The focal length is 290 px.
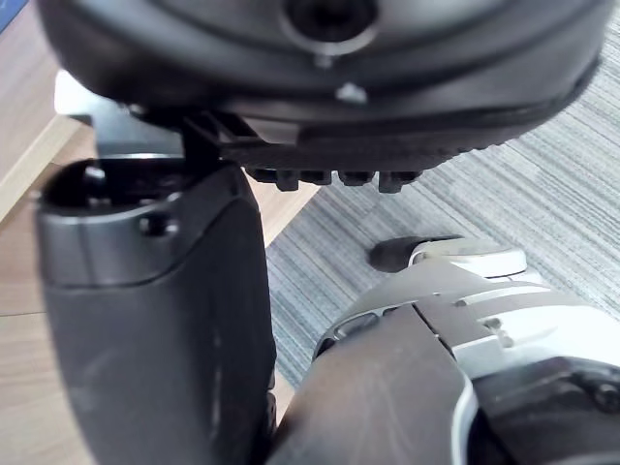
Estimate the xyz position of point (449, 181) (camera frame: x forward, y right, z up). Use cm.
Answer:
(63.0, 29.0, 12.0)

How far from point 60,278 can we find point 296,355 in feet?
2.112

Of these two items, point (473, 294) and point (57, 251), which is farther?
point (473, 294)

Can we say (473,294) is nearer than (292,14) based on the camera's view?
No

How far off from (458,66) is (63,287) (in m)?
0.073

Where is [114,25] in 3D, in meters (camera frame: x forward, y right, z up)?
(0.040, -0.028, 0.030)

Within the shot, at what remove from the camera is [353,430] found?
79 mm

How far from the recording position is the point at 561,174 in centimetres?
58.4

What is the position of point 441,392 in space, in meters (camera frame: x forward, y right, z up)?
(0.085, 0.037, -0.045)

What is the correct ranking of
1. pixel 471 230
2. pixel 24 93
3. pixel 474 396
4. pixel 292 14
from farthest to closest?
pixel 471 230 > pixel 24 93 > pixel 474 396 > pixel 292 14

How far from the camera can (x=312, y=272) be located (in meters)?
0.663

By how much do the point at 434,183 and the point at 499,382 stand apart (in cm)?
59.9

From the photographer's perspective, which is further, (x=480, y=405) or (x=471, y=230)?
(x=471, y=230)

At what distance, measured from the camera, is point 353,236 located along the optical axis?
656 mm

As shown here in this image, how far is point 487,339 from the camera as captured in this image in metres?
0.114

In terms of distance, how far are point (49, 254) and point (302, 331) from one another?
635 mm

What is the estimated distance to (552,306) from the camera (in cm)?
13.2

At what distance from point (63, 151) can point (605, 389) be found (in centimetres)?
35.4

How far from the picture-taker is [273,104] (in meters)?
0.050

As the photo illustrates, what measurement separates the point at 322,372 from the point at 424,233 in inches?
22.40

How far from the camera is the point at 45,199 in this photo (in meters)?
0.048

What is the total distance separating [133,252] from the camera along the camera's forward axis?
4.5 centimetres

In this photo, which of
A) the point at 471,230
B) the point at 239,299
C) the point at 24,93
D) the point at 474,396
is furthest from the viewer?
the point at 471,230
